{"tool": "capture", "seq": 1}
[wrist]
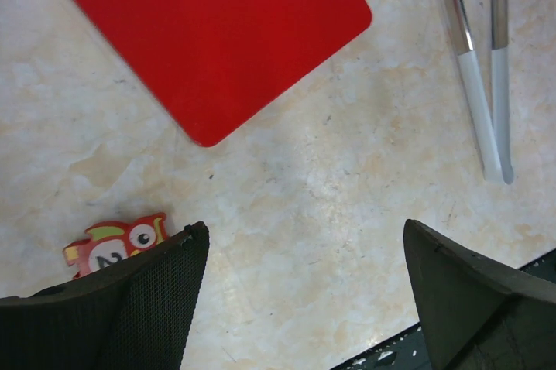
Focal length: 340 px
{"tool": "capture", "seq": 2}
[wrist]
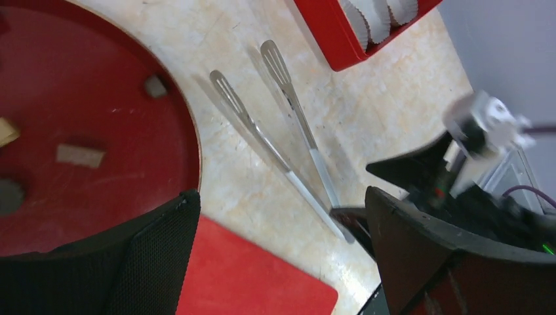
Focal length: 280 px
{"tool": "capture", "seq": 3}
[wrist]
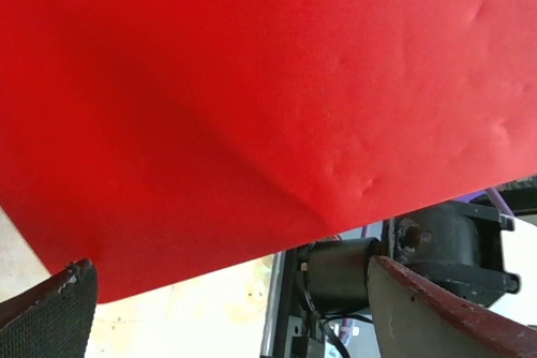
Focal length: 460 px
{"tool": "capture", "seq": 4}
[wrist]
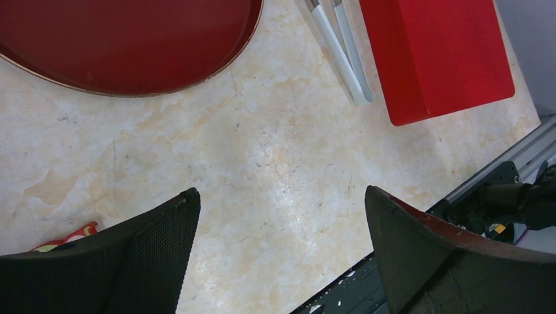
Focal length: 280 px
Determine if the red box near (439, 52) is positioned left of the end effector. Nope
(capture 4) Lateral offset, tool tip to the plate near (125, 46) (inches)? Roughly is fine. Left: 7 in
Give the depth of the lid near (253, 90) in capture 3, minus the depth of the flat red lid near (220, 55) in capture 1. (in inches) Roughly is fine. -6 in
